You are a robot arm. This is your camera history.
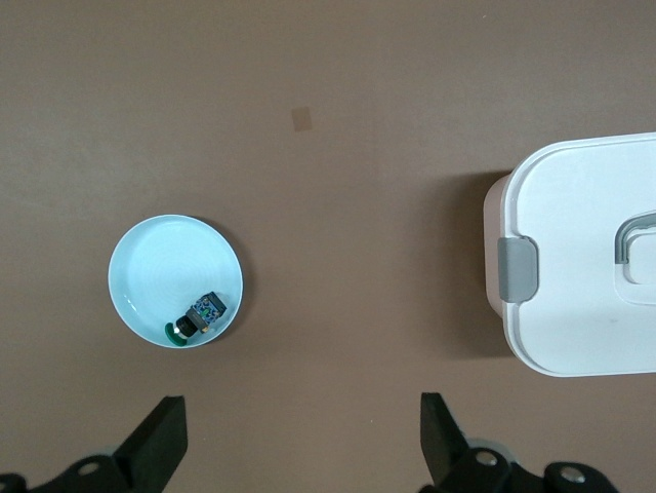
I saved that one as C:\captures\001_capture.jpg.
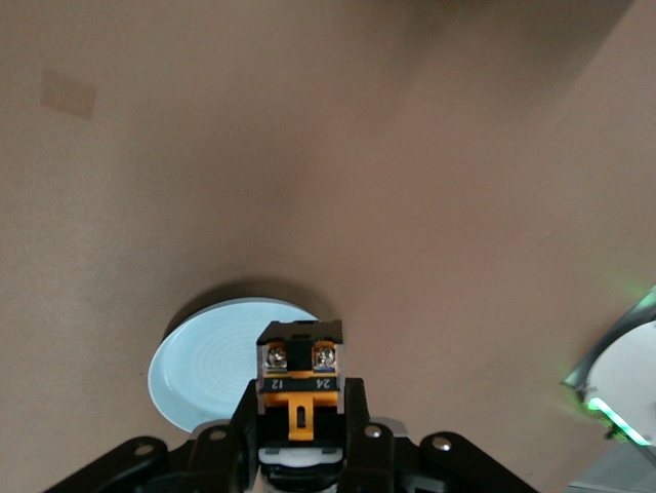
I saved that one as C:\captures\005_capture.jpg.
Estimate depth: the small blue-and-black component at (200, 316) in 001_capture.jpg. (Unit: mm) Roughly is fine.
530
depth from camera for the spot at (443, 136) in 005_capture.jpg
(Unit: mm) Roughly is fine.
334
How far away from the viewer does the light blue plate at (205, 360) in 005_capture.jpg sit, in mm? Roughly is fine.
391
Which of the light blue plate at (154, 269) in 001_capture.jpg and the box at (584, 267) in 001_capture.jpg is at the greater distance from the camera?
light blue plate
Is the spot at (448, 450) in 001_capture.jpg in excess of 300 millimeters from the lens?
nope
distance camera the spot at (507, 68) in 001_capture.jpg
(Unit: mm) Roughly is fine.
509
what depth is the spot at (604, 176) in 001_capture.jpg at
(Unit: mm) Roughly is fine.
372
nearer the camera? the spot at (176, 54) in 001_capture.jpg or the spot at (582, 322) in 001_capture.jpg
spot at (582, 322) in 001_capture.jpg
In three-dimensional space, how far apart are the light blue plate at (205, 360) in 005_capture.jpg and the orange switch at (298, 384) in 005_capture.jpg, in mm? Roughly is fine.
281
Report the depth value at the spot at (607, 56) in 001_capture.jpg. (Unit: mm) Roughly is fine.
504
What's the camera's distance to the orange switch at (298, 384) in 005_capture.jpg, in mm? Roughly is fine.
141
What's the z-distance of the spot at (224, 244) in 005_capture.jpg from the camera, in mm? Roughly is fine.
337
